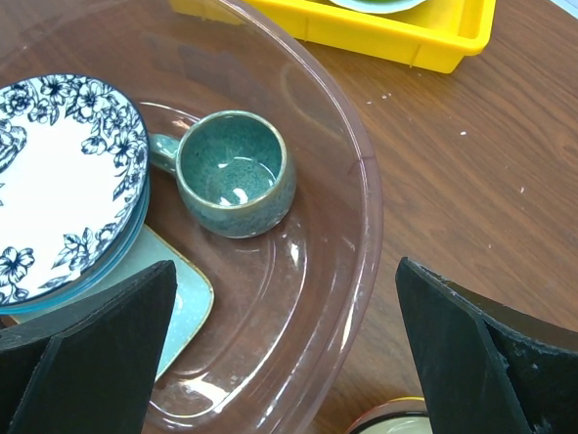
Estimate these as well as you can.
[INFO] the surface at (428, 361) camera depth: 4.6 in.
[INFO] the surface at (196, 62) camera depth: 14.1 in.
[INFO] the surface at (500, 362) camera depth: 3.0 in.
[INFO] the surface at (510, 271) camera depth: 14.9 in.
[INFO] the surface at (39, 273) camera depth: 11.9 in.
